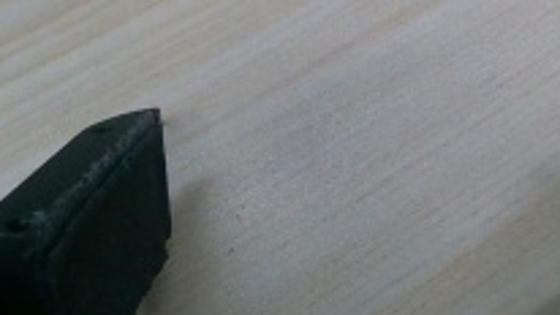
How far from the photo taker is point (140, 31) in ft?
0.429

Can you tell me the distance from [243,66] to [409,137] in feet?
0.124

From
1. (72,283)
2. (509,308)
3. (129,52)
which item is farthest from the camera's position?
(129,52)

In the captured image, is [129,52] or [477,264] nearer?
[477,264]

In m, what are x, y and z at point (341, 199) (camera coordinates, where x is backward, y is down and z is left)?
(-0.111, 0.008, -0.012)

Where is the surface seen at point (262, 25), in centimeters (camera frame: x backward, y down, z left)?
(-12.8, -2.9, 0.4)

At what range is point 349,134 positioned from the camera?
4.56 inches

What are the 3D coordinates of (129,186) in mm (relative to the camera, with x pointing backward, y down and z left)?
(-83, 4, 20)

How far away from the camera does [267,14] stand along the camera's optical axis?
0.423ft

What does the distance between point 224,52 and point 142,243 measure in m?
0.052

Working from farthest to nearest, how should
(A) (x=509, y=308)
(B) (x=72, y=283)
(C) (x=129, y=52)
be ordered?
(C) (x=129, y=52) > (A) (x=509, y=308) > (B) (x=72, y=283)

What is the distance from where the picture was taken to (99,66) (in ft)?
0.422

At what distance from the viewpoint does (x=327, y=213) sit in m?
0.110

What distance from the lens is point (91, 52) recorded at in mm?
130

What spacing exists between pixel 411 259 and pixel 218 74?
0.178ft

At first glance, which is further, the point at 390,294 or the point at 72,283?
the point at 390,294

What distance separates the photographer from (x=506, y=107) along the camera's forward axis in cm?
11.4

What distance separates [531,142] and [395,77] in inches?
1.18

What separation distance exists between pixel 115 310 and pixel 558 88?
0.091 m

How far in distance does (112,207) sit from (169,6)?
68 mm

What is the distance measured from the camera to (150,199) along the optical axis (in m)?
0.090

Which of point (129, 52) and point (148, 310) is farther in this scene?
point (129, 52)

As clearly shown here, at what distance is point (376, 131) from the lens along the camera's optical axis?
0.115m
